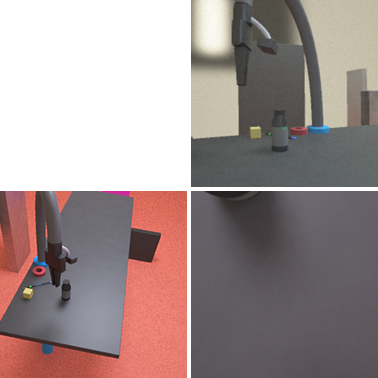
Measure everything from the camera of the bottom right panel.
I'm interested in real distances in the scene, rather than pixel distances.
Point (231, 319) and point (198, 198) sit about 0.095 meters from each other.
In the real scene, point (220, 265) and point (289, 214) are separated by 0.065 meters, point to point.
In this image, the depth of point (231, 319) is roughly 0.268 meters.
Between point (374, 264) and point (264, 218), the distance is 0.092 meters.
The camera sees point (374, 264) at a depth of 0.263 meters.
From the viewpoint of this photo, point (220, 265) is 0.258 meters away.
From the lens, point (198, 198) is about 0.247 meters away.
